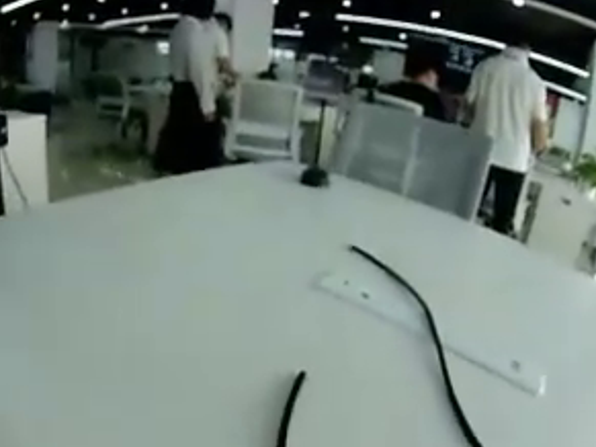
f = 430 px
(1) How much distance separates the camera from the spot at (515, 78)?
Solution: About 222.6 cm
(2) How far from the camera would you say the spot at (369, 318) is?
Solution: About 47.5 cm
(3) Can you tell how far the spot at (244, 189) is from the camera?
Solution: About 88.4 cm
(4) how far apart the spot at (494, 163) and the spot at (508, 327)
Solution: About 211.6 cm
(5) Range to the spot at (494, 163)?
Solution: About 238.3 cm
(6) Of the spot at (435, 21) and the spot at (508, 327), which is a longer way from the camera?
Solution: The spot at (435, 21)
